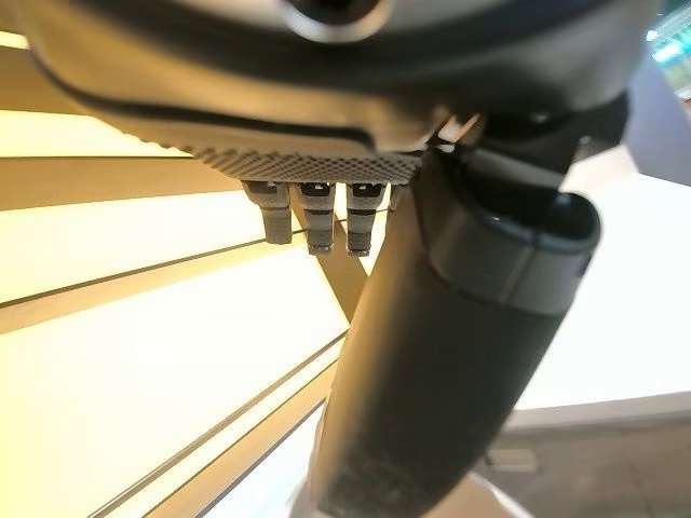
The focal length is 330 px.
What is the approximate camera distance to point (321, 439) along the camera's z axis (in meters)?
0.087

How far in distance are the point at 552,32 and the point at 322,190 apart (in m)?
0.098

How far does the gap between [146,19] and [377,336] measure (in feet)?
0.191

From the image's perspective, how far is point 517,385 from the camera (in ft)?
0.197

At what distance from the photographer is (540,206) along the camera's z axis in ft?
0.170

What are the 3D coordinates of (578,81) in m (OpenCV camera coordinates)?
(0.029, -0.025, 0.044)

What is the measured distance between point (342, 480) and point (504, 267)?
2.54 inches

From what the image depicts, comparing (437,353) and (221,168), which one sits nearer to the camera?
(437,353)

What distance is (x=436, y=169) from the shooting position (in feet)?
0.182

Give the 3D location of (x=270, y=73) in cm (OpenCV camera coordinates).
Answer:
(-1.2, -2.7, 4.6)

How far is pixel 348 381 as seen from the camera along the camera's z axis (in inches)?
2.89

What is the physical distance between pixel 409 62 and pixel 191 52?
29mm

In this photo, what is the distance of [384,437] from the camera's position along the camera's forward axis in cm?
7.0

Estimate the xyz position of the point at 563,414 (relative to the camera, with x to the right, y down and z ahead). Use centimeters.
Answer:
(17.1, 12.2, 28.3)

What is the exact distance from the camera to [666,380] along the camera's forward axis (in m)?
0.255

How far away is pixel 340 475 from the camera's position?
0.262 ft

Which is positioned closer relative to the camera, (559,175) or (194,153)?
(559,175)

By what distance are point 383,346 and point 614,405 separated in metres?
0.292

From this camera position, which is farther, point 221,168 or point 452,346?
point 221,168

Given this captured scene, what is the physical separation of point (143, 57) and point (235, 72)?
0.49 inches

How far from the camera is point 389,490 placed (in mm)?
77
